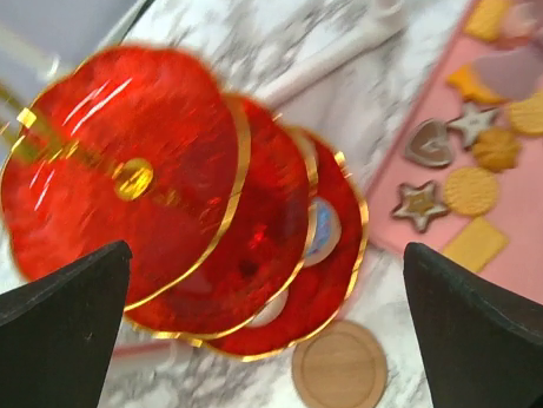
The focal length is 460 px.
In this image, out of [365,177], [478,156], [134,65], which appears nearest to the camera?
[134,65]

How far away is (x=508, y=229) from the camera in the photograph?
41.1cm

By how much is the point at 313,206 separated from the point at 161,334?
14.5 centimetres

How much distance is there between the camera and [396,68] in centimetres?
48.0

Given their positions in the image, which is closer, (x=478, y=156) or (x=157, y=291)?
(x=157, y=291)

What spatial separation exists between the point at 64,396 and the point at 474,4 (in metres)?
0.498

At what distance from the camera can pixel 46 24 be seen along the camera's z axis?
55.9 cm

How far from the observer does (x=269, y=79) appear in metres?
0.526

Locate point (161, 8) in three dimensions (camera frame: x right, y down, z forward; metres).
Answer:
(-0.143, -0.255, 0.600)

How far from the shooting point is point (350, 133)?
48.2 cm

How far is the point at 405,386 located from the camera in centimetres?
41.6

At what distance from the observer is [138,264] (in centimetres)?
26.6

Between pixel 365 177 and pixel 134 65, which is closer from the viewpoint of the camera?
pixel 134 65

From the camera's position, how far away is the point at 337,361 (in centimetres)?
43.4

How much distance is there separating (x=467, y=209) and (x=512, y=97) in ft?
0.463

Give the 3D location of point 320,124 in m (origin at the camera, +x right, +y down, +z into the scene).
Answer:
(0.054, -0.086, 0.495)

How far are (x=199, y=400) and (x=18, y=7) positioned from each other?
1.564 feet

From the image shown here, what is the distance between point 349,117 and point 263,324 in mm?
231

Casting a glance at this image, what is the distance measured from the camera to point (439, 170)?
17.32 inches

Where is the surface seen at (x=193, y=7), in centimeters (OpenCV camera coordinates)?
(-9.9, -25.0, 58.3)

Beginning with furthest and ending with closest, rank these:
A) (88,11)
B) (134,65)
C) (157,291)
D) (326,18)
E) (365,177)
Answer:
(88,11), (326,18), (365,177), (134,65), (157,291)

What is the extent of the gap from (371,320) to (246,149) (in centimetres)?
26.3

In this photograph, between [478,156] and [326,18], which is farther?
[326,18]
